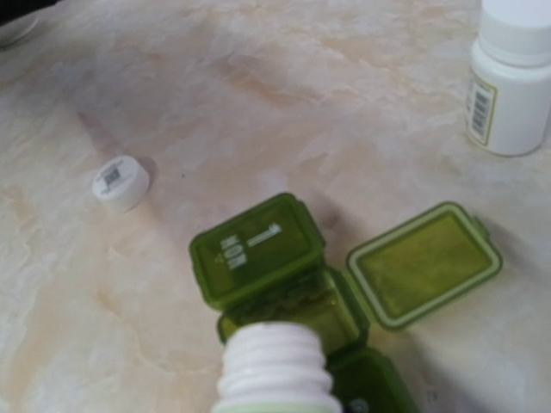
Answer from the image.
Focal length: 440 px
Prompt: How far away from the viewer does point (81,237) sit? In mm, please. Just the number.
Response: 197

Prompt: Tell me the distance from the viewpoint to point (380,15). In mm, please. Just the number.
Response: 246

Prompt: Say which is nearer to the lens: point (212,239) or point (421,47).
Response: point (212,239)

